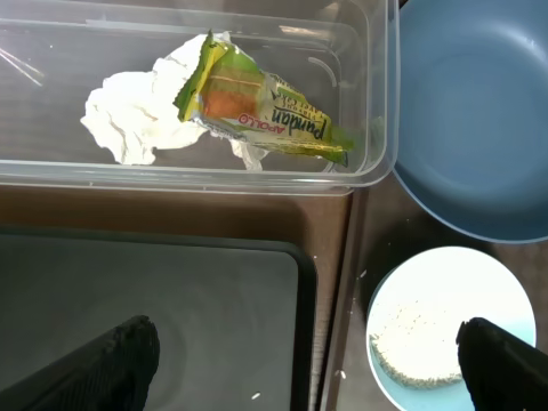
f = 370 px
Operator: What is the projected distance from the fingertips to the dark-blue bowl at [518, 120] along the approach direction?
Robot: 24cm forward.
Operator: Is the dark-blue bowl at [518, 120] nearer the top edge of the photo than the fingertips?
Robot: Yes.
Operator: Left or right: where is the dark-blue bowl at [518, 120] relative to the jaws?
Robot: Right, as far as I can tell.
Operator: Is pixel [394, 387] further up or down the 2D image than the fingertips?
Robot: Pixel [394, 387] is further down in the 2D image.
